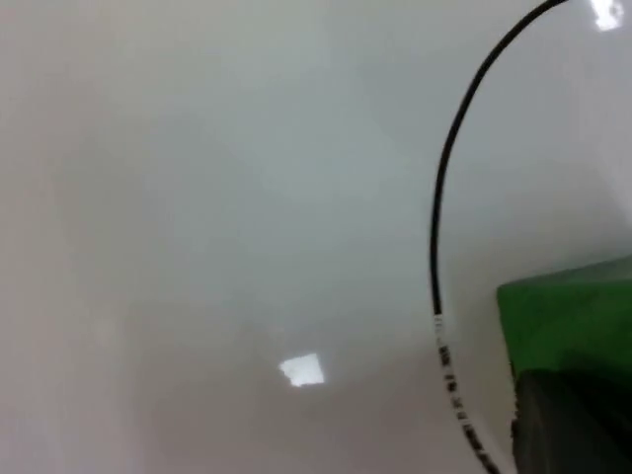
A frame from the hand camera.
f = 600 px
point (334, 393) z distance from camera: 14.2 cm.
Distance (point (595, 201), point (493, 296)): 4.3 cm.
point (497, 218) camera range: 16.0 cm.
viewer distance to point (284, 186): 14.5 cm.
point (431, 379) depth value: 14.9 cm.
